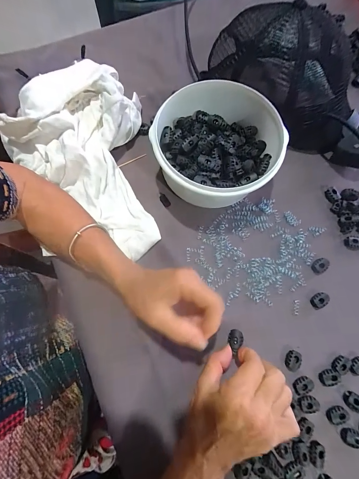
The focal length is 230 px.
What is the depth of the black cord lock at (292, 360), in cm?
27.8
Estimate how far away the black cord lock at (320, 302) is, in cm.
29.9
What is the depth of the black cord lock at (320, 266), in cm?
31.0
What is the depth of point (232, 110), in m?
0.277
